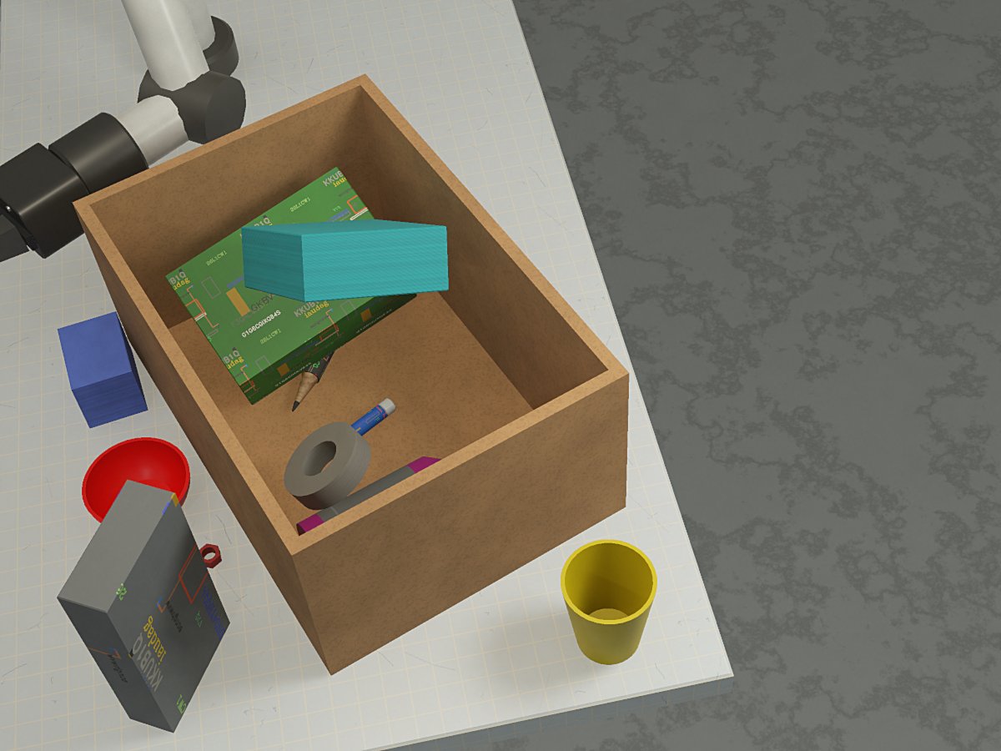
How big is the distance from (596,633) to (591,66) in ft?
5.65

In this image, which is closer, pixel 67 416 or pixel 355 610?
pixel 355 610

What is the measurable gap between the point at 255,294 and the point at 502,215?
0.27 m

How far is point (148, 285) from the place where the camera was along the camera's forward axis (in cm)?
121.0

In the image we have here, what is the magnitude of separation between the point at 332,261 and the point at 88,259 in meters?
0.41

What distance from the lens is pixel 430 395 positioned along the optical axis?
1.20 m

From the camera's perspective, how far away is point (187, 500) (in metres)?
1.15

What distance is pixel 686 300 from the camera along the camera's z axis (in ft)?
7.24

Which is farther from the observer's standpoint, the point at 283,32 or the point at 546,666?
the point at 283,32

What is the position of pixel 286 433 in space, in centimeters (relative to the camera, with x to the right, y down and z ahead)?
(-17.5, 4.7, 118.1)

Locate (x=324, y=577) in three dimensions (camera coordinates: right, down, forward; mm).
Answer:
(-116, 133, 953)

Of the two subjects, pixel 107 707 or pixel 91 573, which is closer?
pixel 91 573

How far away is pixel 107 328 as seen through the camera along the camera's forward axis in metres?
1.19

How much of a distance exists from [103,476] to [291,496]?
0.15m

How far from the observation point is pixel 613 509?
1114 mm

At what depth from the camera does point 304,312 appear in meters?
1.15

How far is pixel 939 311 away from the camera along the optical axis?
2.17 metres
